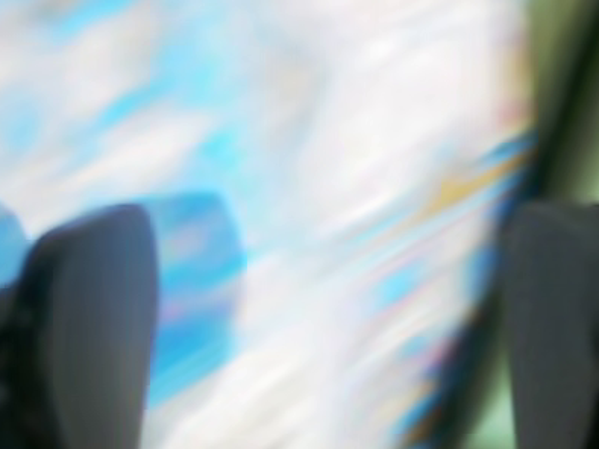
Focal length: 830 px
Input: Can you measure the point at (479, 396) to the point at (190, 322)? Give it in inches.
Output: 3.3
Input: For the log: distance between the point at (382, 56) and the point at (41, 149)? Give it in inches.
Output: 3.0
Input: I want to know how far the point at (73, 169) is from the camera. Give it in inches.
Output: 6.0
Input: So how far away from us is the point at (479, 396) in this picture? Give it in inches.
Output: 8.2
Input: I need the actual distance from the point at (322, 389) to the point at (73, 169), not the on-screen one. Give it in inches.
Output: 2.8
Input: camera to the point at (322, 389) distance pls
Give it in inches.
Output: 7.2
